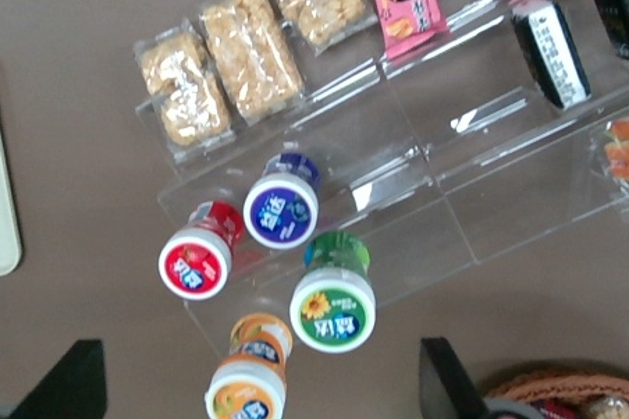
Which half of the frame is the better place to drop a tool that must not touch the red-lidded bottle at 195,265, right or left?
A: right
B: left
A
To reach the green gum at 333,309 starting at the red-lidded bottle at 195,265, which would be the wrong way to move in the image, left or right?
A: left
B: right
A
